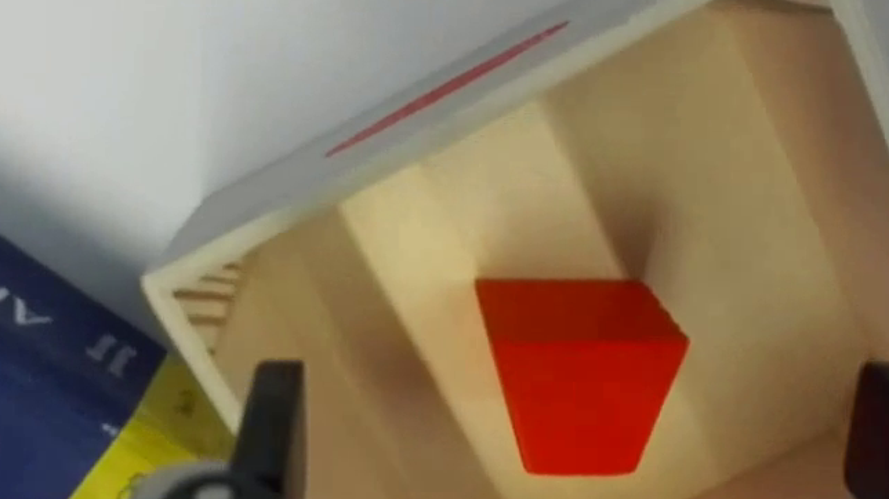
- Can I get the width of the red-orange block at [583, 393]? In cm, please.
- 3.8cm
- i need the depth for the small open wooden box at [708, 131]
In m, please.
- 0.235m
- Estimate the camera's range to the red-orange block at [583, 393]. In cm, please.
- 22.0cm
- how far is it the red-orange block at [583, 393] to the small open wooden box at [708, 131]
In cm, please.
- 6.9cm
